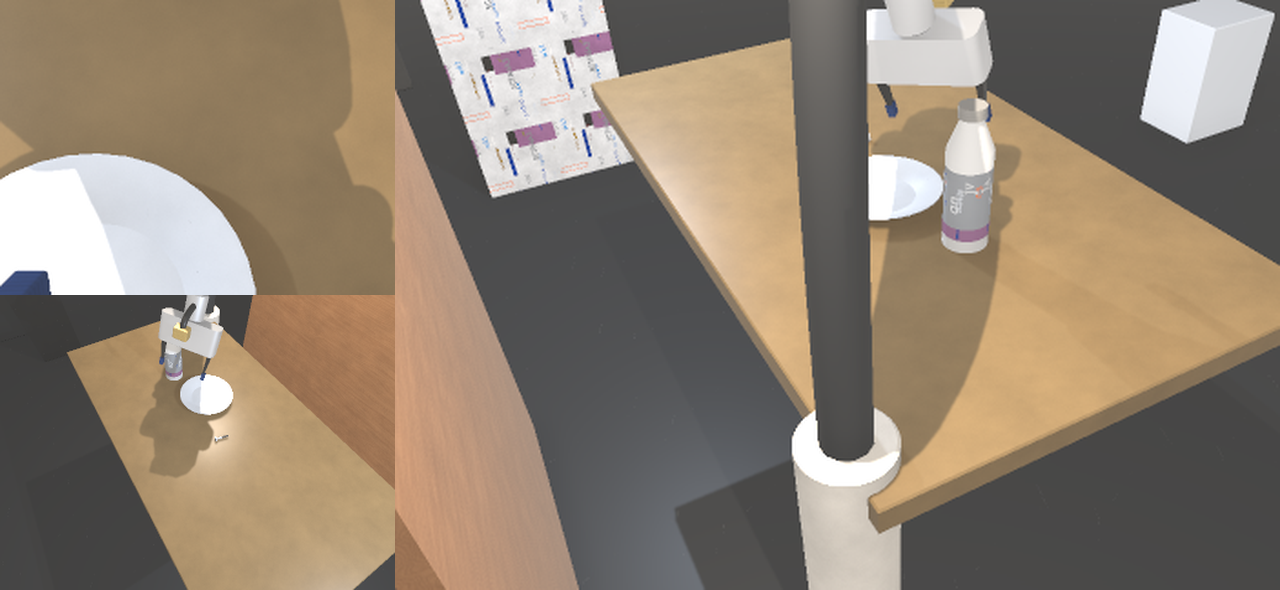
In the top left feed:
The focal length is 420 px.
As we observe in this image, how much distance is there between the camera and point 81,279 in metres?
0.21

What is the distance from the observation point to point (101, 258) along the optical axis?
0.694 feet

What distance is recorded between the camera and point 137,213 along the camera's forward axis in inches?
8.25

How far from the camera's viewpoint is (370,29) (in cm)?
23.0
